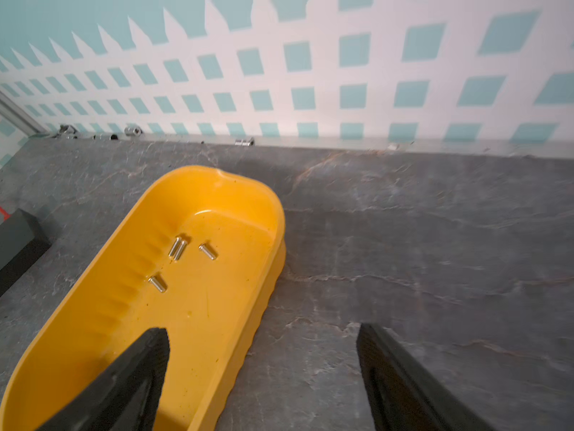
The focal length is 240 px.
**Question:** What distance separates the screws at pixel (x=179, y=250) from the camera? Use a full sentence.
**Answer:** Along the camera's viewing axis, the screws at pixel (x=179, y=250) is 0.277m out.

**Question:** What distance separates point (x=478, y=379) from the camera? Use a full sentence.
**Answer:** Along the camera's viewing axis, point (x=478, y=379) is 0.184m out.

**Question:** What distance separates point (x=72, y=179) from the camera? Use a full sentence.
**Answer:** Along the camera's viewing axis, point (x=72, y=179) is 0.403m out.

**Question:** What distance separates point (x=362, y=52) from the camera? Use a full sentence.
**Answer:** Along the camera's viewing axis, point (x=362, y=52) is 0.265m out.

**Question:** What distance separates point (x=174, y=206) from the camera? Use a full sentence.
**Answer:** Along the camera's viewing axis, point (x=174, y=206) is 0.279m out.

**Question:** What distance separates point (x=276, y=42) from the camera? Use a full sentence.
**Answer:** Along the camera's viewing axis, point (x=276, y=42) is 0.275m out.

